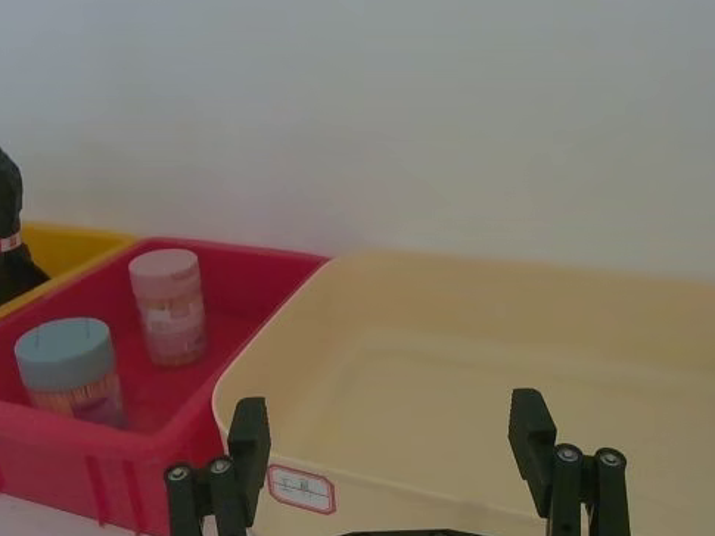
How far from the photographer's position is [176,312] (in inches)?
16.81

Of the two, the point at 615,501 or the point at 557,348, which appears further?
the point at 557,348

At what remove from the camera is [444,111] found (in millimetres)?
419

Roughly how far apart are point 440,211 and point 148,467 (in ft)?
0.916

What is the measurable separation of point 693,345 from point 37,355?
0.432 meters

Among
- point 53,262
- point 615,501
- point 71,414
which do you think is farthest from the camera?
point 53,262

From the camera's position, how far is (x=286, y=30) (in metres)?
0.429

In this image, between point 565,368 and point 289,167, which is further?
point 289,167

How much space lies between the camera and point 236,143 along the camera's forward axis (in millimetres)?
480

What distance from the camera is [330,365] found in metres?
0.439

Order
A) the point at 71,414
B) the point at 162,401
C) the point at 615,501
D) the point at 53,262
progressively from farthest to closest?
the point at 53,262 > the point at 162,401 > the point at 71,414 > the point at 615,501

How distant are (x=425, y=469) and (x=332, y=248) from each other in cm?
20.8

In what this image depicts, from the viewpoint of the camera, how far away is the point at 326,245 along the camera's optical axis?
493 mm

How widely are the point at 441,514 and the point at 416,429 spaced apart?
0.566 ft

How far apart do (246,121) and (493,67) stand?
0.197 meters

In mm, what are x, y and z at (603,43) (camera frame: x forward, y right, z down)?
(370, 158, -144)

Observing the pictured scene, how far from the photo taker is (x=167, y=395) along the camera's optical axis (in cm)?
41.5

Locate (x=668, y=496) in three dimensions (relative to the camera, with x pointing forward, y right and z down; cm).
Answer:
(32.2, 17.7, 13.1)

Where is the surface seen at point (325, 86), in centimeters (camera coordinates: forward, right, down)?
(43.8, -2.4, -13.7)

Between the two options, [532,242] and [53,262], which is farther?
[53,262]

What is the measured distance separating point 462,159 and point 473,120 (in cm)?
3.0

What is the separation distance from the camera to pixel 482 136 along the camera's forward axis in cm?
41.8

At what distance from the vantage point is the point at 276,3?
1.388 feet
